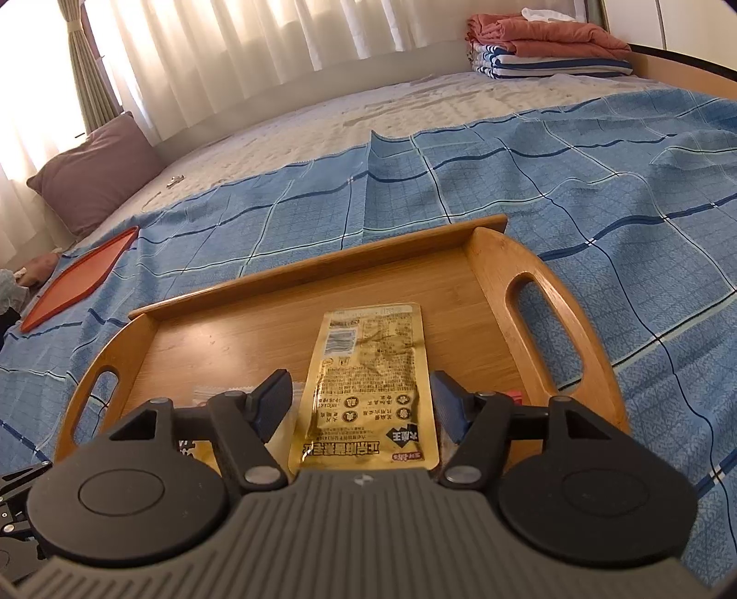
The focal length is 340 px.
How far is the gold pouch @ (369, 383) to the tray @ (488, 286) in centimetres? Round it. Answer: 11 cm
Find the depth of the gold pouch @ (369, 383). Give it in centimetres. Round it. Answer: 17 cm
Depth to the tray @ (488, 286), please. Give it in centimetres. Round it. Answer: 22 cm
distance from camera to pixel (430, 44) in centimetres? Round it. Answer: 113 cm
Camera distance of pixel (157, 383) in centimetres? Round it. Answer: 24 cm
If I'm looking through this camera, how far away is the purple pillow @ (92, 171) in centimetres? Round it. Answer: 102 cm
